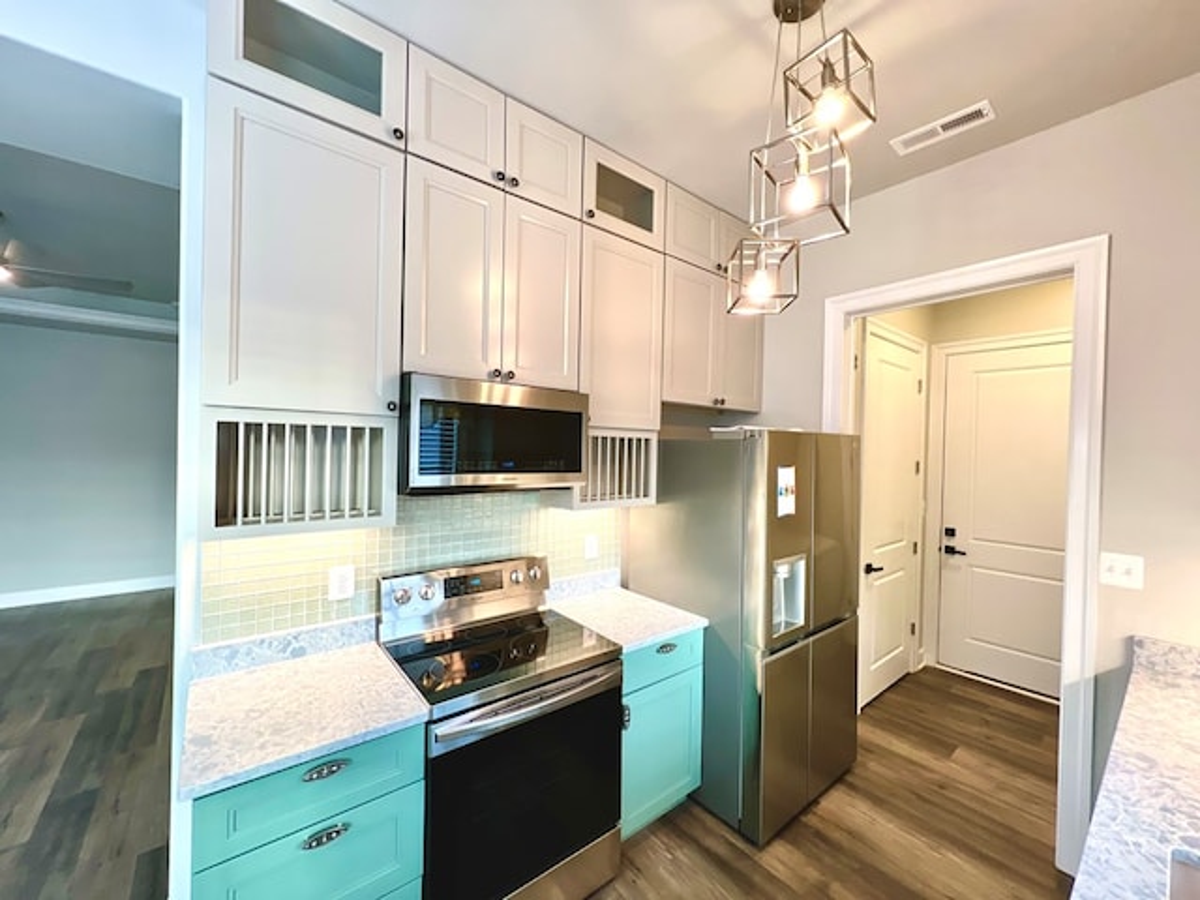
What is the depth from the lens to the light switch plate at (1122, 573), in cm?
174.9
